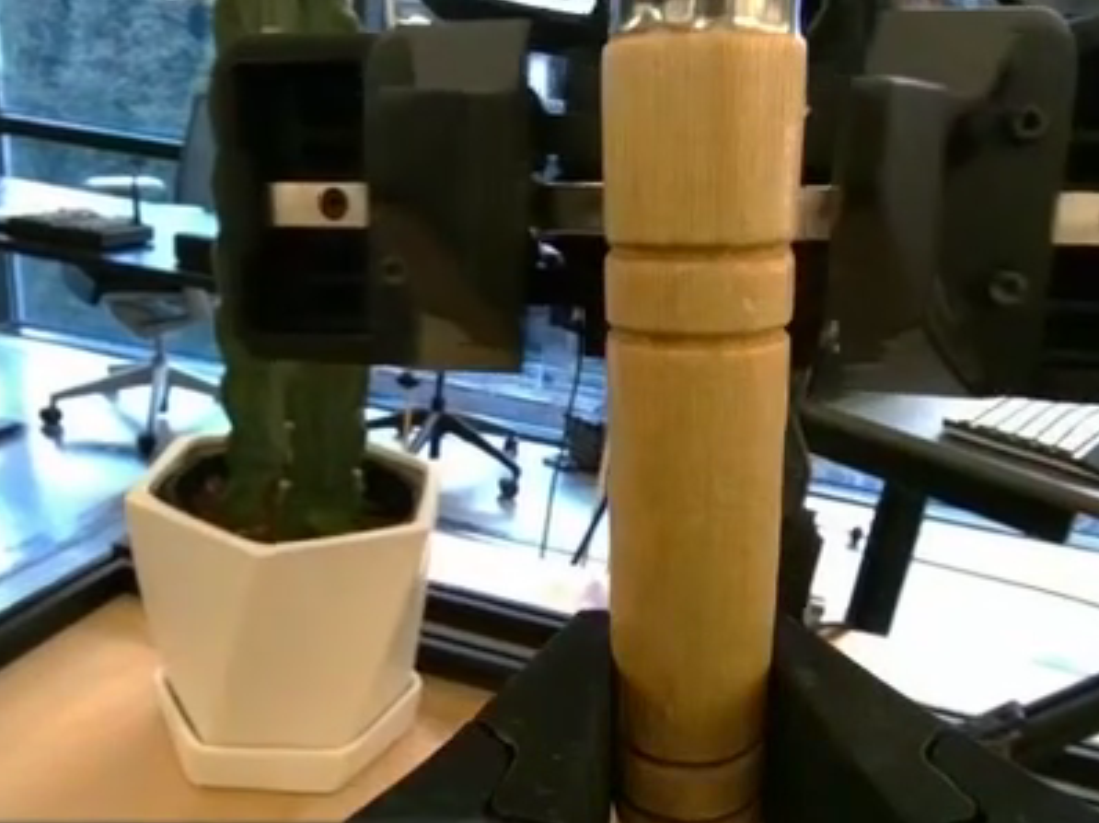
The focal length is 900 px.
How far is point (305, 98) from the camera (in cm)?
17.3
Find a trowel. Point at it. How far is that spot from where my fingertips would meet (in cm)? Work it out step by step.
Where the fingertips would meet: at (676, 651), depth ≈ 11.0 cm
Trowel: at (711, 434), depth ≈ 8.0 cm
Forward = object depth - fingertip depth = 8.0 - 11.0 = -3.0 cm
Right of the fingertips ≈ 0.0 cm
Down from the fingertips ≈ -2.4 cm
Distance = √(forward² + right² + down²) = √((-3.0)² + 0.0² + (-2.4)²) = 3.8 cm
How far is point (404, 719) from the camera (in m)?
0.465
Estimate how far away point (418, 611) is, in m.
0.435
